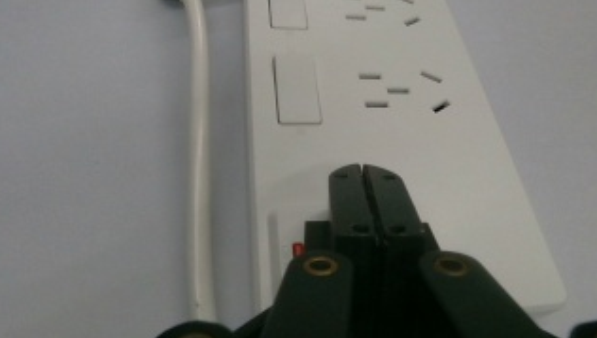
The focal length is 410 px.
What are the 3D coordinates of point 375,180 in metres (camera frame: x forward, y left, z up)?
(0.093, -0.018, -0.003)

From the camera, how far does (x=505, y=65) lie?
192 millimetres

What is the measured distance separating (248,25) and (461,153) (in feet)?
0.285

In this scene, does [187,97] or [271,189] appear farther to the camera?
[187,97]

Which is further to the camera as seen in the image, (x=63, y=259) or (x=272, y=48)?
(x=272, y=48)

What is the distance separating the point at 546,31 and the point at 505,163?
0.126 metres

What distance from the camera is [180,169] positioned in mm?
144

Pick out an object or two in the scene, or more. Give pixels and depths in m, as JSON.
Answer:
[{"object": "white power strip", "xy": [392, 93], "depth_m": 0.139}]

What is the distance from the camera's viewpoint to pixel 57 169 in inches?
5.47

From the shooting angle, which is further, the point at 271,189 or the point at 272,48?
the point at 272,48

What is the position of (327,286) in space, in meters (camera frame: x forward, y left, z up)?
(0.067, -0.005, -0.019)

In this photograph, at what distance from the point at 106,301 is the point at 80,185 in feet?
0.133

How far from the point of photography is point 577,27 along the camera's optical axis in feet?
0.706

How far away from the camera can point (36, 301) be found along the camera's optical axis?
116mm

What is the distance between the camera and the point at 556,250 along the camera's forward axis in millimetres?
141

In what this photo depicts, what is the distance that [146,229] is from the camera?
0.429 ft

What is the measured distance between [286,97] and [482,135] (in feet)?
0.217

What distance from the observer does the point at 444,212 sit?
0.382ft
